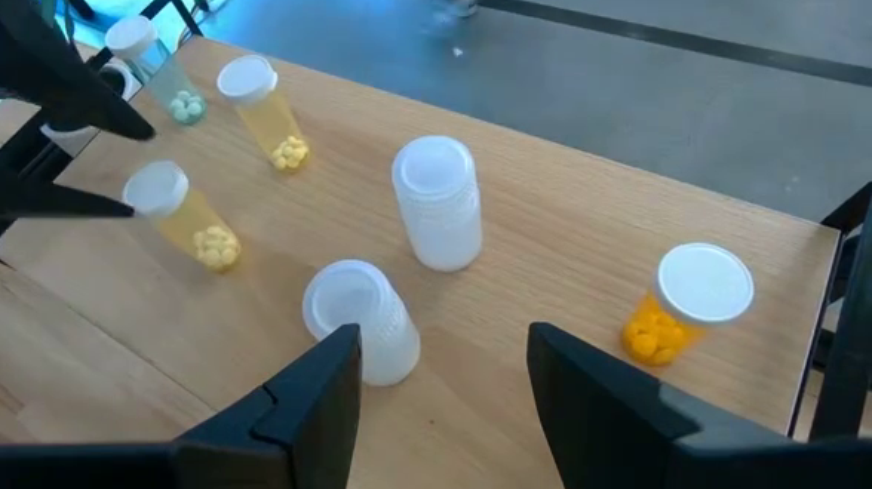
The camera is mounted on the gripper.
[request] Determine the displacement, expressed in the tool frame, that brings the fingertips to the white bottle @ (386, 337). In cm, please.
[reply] You'd move 1.8 cm left, 2.9 cm down and 5.4 cm forward.
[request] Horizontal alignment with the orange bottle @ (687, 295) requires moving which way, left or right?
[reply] For the orange bottle @ (687, 295), it's right.
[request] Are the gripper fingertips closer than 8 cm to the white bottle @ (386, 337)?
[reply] Yes.
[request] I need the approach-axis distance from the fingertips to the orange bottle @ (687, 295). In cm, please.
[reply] 3.7 cm along the approach axis.
